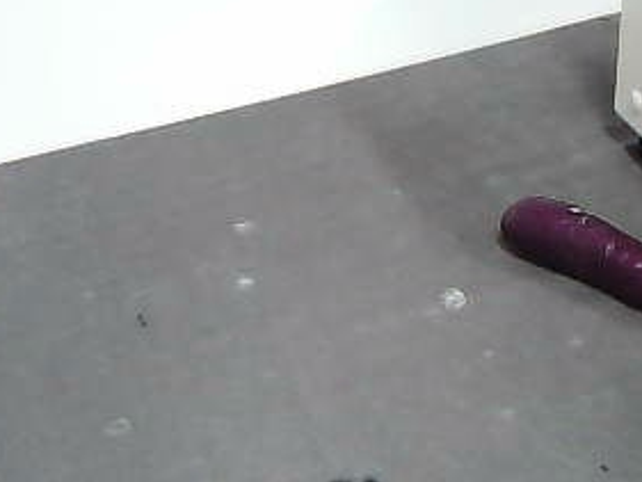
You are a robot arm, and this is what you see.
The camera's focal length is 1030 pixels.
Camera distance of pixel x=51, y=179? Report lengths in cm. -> 87.1 cm
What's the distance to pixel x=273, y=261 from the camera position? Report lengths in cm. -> 73.9 cm
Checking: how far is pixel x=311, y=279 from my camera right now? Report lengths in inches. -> 28.2 in
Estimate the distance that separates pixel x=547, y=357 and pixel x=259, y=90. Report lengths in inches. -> 16.8 in
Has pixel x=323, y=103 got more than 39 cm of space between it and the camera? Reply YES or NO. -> YES
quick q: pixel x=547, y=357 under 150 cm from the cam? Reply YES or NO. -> YES
